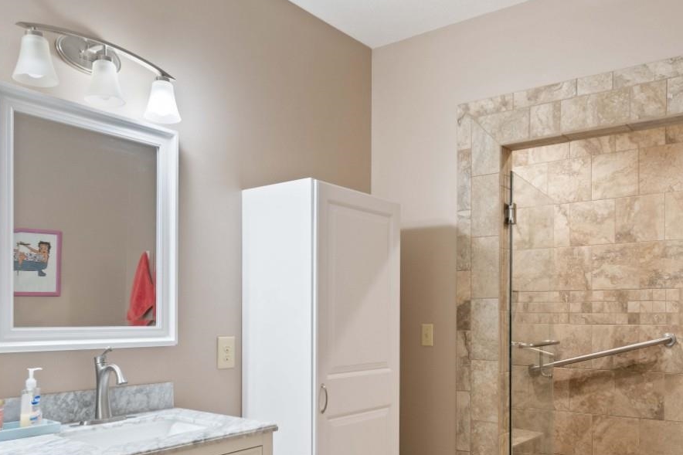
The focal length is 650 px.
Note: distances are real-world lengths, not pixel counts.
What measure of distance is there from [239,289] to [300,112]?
0.90 meters

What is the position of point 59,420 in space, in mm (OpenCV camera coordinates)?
(-903, 635, 2073)

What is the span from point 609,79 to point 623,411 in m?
2.19

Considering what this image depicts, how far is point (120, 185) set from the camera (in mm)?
2364

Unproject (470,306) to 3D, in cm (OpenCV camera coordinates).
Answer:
(62, 39, 304)

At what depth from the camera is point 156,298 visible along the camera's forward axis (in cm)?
240

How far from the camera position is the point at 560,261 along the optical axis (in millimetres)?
4087

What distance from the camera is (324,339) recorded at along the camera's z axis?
2511 mm

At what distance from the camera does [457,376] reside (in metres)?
3.04

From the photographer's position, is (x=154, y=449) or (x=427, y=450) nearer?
(x=154, y=449)

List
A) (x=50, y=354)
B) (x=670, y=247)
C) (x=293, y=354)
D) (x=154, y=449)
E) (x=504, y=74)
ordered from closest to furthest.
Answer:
(x=154, y=449) → (x=50, y=354) → (x=293, y=354) → (x=504, y=74) → (x=670, y=247)

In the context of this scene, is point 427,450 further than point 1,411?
Yes

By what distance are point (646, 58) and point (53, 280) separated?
238 centimetres

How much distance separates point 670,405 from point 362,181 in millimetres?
2303

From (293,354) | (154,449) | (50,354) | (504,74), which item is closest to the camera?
(154,449)

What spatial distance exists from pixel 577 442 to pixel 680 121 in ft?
7.54

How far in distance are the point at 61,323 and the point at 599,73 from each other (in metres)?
2.31

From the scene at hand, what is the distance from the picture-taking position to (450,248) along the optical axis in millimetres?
3149

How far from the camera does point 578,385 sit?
13.2ft

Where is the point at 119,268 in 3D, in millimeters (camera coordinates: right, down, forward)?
(-770, 163, 2323)

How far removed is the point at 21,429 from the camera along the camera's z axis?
6.10 feet

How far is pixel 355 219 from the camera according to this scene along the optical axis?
2742 millimetres

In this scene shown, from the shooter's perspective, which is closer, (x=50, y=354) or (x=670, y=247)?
(x=50, y=354)
